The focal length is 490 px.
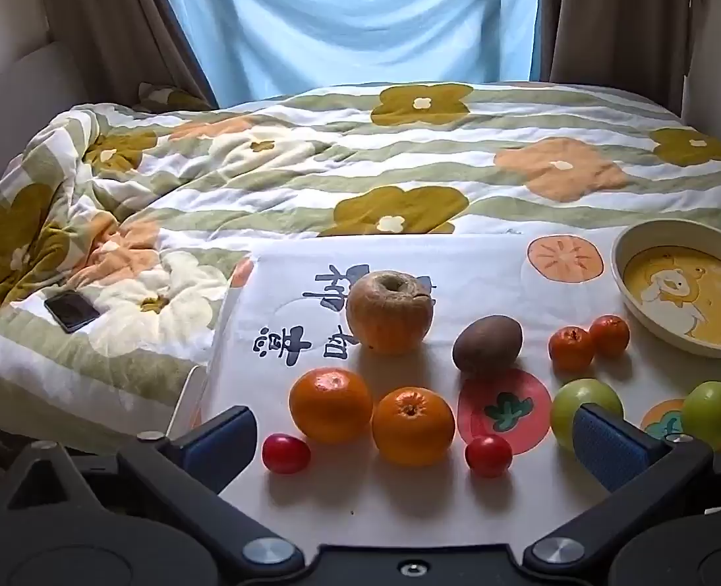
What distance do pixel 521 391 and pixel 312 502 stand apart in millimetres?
189

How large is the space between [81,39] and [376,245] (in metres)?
1.634

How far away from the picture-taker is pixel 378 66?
163.7cm

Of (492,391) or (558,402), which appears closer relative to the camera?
(558,402)

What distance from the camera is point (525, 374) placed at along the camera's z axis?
393 mm

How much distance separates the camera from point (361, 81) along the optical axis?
1.671 metres

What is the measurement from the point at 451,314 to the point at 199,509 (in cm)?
40.1

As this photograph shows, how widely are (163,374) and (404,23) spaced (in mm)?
1420

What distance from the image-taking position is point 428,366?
0.415m

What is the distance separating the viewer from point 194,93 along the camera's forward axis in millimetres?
1673

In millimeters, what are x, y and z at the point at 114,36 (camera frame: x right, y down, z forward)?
(-936, -936, 1474)

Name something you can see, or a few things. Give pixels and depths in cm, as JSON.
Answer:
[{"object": "wrinkled apple", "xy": [389, 311], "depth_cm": 39.2}, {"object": "phone", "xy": [72, 311], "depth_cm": 83.7}, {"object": "brown kiwi", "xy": [488, 345], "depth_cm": 38.1}, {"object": "white printed cloth", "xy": [553, 500], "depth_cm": 30.6}, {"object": "flowered quilt", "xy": [422, 157], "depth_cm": 106.9}]

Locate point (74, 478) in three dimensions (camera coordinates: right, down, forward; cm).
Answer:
(-5.5, 3.4, 7.7)

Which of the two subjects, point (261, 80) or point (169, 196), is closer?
point (169, 196)

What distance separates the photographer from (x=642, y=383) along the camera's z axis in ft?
1.196

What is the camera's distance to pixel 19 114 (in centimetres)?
116.4

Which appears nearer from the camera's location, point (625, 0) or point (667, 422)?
point (667, 422)

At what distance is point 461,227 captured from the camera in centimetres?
84.2
